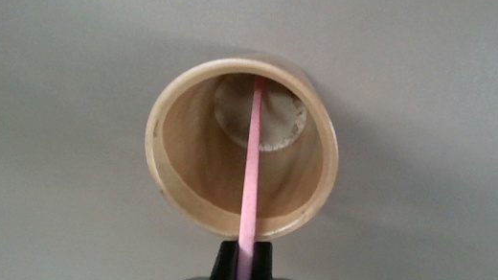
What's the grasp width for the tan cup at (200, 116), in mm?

The tan cup at (200, 116) has a width of 76 millimeters.

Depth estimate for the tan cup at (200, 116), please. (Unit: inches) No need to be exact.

The depth of the tan cup at (200, 116) is 9 inches.

